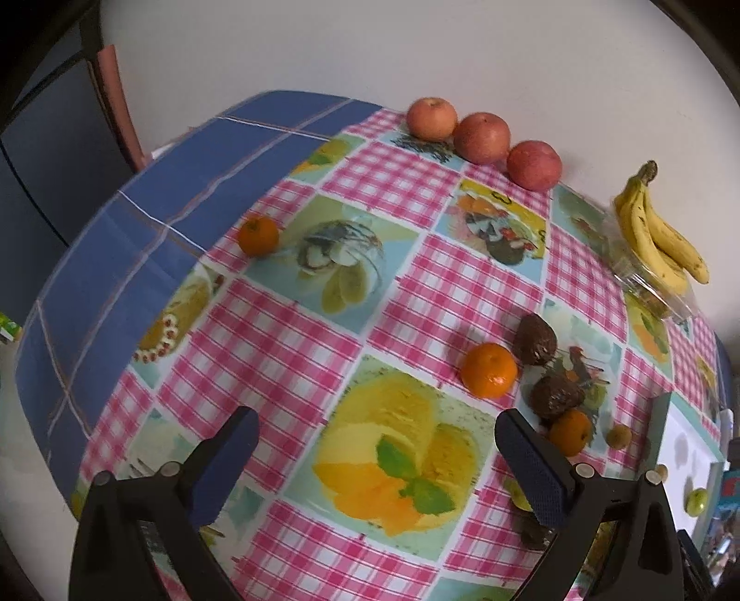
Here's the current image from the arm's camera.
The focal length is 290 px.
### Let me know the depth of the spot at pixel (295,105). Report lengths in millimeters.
around 368 mm

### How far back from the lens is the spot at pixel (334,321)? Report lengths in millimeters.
around 208 mm

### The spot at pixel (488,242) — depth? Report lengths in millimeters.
around 250 mm

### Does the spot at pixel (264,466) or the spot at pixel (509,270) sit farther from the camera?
the spot at pixel (509,270)

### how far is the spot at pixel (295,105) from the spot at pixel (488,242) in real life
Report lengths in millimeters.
around 407 mm

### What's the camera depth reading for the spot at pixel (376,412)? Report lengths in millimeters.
around 183 mm

